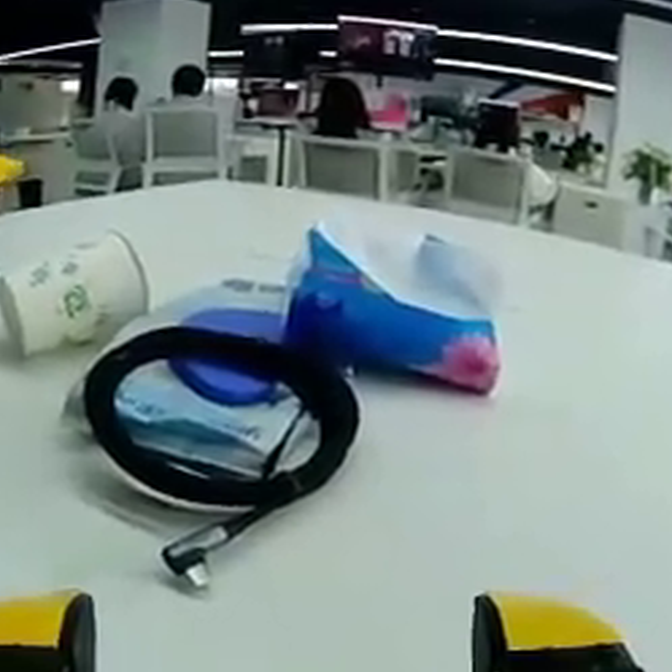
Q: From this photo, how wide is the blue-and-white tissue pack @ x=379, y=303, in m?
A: 0.09m.
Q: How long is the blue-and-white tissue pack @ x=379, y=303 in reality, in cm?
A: 13cm.
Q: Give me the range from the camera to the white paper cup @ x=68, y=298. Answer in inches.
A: 14in.
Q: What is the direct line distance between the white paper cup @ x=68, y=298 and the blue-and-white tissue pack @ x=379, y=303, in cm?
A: 20cm.
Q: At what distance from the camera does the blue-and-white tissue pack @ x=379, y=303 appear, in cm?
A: 34cm.
